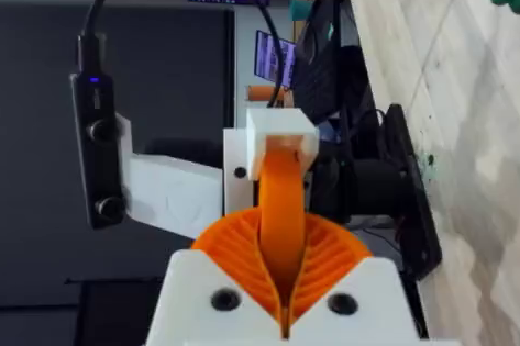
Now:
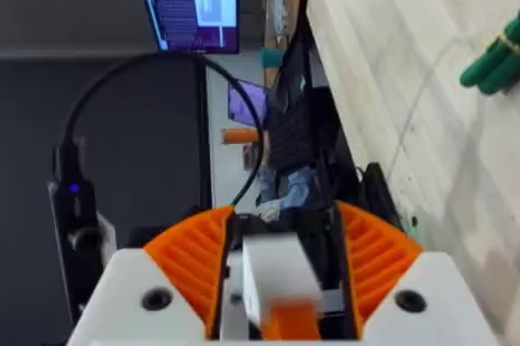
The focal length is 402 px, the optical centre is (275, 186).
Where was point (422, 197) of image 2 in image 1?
[441, 133]
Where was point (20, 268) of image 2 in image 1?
[48, 208]
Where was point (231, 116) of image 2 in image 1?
[257, 72]
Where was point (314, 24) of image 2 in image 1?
out of view
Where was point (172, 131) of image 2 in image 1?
[197, 84]
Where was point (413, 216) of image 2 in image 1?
[430, 155]
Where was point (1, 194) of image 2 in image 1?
[31, 137]
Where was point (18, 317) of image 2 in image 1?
[45, 254]
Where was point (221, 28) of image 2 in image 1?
out of view
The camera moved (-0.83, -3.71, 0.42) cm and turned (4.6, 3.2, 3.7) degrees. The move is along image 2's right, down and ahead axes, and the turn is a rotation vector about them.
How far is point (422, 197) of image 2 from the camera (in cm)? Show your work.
Same point in image 1: (441, 133)
Lens distortion: small
With the camera's turn undone = (441, 133) rotated by (-4.6, -3.2, -3.7) degrees = (411, 157)
Shift in y = 157 - 197 = -40 px
Pixels from centre = 157 - 186 = -29 px
Depth = (focal length × move down - pixels from centre × move ahead) / shift = (402 × (-3.71) - (-29) × 0.42) / (-40) = (-1491.42 - (-12.18)) / (-40) = -1479.24 / (-40) = 37.0 cm
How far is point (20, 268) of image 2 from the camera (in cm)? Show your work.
Same point in image 1: (48, 208)
Lens distortion: small
With the camera's turn undone = (48, 208) rotated by (-4.6, -3.2, -3.7) degrees = (18, 258)
Shift in y = 258 - 268 = -10 px
Pixels from centre = 258 - 186 = 72 px
Depth = (focal length × move down - pixels from centre × move ahead) / shift = (402 × (-3.71) - 72 × 0.42) / (-10) = (-1491.42 - 30.24) / (-10) = -1521.66 / (-10) = 152.2 cm
